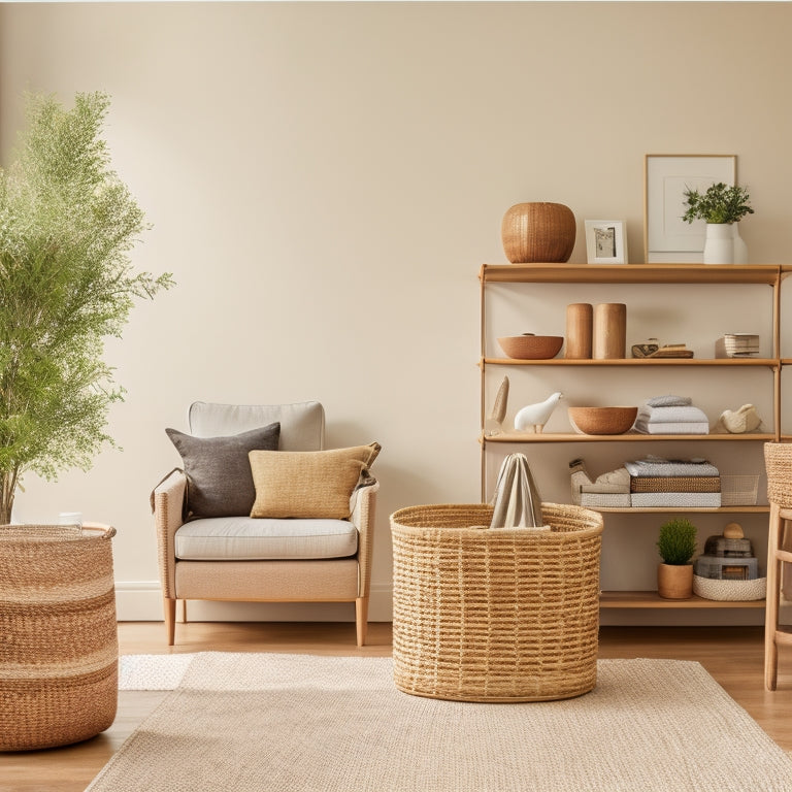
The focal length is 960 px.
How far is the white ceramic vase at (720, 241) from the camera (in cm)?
415.2
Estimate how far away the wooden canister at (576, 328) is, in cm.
416.4
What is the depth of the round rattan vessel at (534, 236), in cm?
407.0
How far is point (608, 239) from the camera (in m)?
4.289
